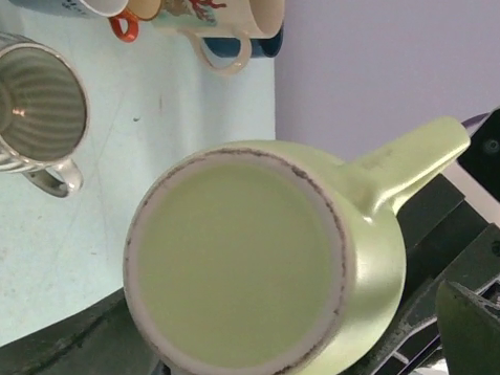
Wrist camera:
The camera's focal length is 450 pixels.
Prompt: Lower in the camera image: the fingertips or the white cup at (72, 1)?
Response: The fingertips.

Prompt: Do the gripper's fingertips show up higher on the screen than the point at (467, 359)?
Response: Yes.

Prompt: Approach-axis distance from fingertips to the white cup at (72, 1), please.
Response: 10.5 in.

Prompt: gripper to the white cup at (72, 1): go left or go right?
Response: Left.

